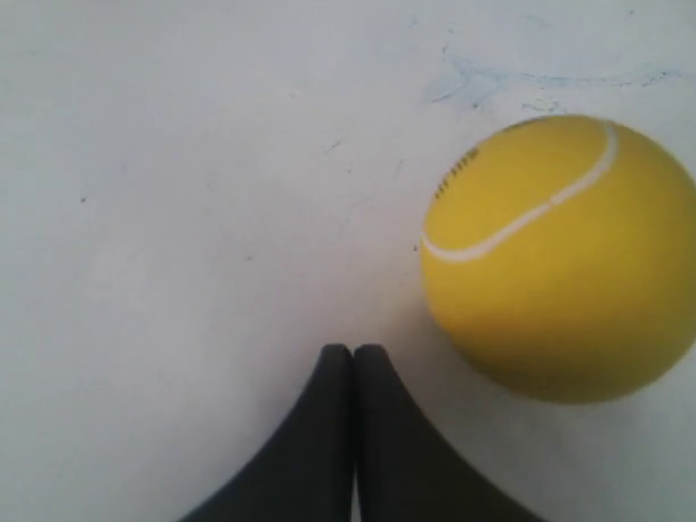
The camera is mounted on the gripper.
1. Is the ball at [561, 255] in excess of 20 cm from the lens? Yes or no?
No.
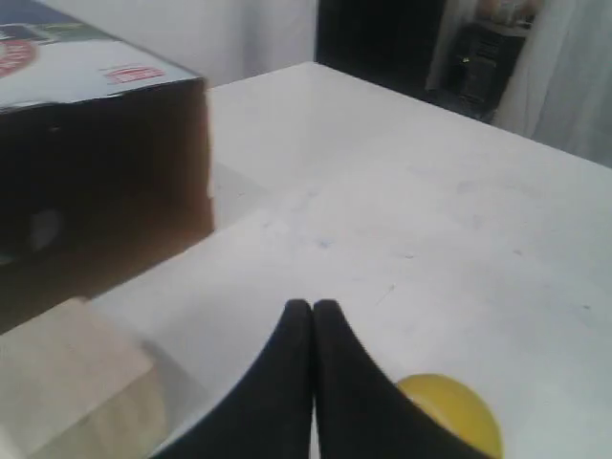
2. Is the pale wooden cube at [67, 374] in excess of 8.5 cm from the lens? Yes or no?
Yes.
